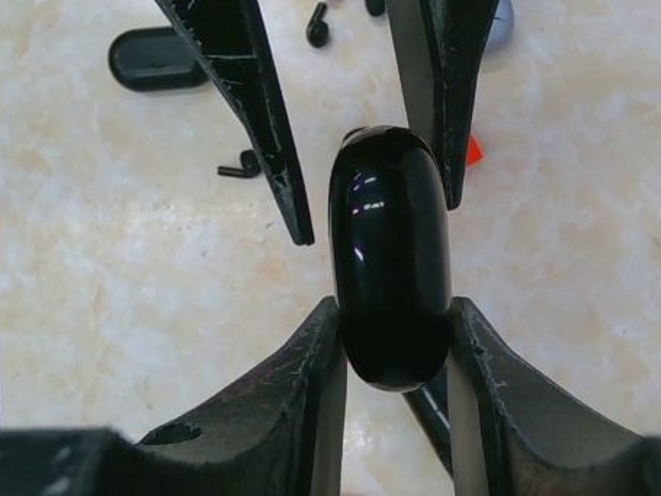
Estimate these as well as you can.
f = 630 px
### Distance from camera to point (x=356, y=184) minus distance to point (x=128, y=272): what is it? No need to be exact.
roughly -31cm

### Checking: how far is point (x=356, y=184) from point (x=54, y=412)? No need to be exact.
roughly 38cm

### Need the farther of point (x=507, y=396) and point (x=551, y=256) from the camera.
point (x=551, y=256)

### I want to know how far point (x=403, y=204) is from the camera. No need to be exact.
roughly 12cm

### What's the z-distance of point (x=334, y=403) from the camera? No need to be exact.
roughly 11cm

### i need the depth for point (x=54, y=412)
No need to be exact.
roughly 43cm

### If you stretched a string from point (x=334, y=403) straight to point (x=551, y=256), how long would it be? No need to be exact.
roughly 33cm

